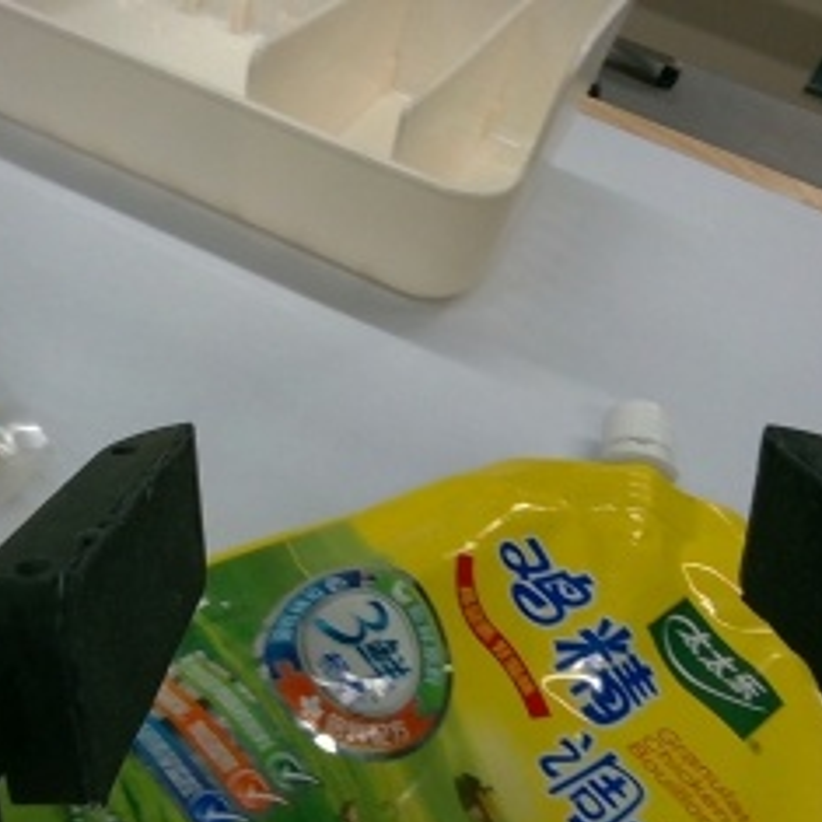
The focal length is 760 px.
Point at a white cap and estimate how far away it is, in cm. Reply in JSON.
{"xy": [638, 428], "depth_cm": 20.9}
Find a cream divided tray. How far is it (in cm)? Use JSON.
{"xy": [351, 120], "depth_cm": 31.2}
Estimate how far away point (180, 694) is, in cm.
13.3
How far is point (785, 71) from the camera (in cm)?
119.6
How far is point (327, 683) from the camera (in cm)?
14.1
